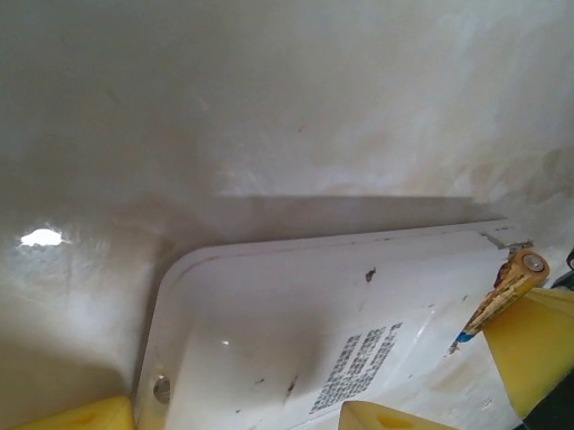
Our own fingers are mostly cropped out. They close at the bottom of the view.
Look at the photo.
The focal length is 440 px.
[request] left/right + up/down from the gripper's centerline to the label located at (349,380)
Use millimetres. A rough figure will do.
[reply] 27 millimeters right, then 0 millimeters up
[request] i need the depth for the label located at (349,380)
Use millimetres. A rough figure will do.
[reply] Roughly 105 millimeters
